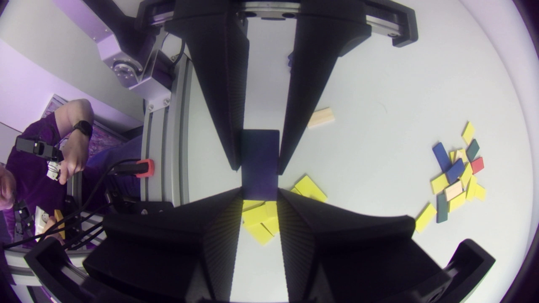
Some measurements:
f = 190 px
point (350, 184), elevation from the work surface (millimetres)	0
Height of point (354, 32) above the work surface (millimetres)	200
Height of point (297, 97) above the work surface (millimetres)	183
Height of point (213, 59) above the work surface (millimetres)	200
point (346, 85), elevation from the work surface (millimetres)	0
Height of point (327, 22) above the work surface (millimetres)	204
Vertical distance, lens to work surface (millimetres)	257
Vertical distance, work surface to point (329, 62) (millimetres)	192
